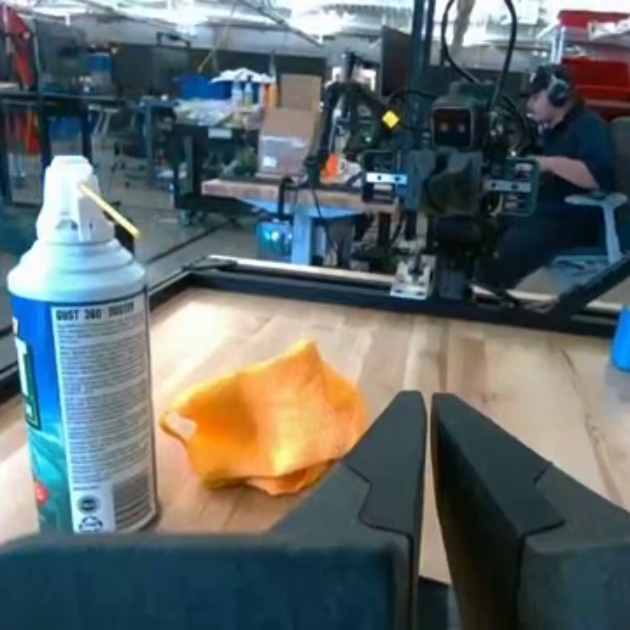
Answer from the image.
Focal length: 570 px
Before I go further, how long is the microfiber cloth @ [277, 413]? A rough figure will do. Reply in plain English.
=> About 0.13 meters.
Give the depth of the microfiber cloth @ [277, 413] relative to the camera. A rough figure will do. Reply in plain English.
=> That's 0.39 meters.
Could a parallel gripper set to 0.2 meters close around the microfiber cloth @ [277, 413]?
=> yep
